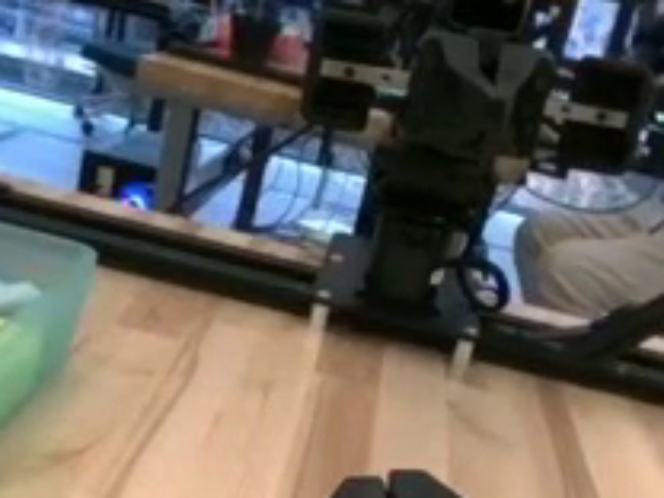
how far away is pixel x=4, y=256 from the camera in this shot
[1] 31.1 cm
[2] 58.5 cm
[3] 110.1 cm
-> [2]
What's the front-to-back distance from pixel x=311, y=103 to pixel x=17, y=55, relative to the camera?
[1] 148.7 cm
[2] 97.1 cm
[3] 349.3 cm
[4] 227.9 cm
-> [3]
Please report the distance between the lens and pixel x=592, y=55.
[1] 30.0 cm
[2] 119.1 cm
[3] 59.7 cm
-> [3]
